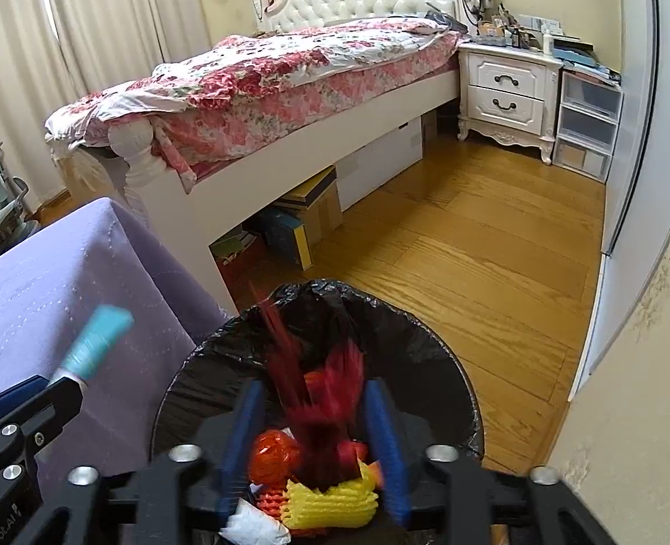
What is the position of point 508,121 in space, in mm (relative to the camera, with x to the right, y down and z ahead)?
(877, -772, 1480)

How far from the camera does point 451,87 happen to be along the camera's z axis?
154.6 centimetres

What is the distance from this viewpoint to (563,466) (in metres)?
0.386

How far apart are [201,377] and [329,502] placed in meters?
0.166

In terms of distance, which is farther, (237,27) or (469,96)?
(237,27)

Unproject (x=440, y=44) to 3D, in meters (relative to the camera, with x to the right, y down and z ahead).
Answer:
(0.484, -1.040, 1.278)

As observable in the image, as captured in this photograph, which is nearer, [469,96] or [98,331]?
[98,331]

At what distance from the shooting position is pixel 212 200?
0.793m

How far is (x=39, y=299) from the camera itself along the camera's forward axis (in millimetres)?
194

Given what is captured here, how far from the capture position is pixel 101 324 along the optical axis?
14.8cm

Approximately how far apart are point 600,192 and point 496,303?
1026 millimetres

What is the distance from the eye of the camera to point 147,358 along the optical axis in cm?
28.7

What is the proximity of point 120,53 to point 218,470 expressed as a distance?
324.0cm

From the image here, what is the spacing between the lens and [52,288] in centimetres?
20.0

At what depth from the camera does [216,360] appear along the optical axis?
1.032 ft

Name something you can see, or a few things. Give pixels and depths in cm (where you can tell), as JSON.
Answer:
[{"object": "blurred dark-red scrap", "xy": [320, 407]}, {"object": "white crumpled wad", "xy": [258, 539], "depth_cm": 21.2}]

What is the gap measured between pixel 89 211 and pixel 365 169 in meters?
1.099

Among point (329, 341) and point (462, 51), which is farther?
point (462, 51)
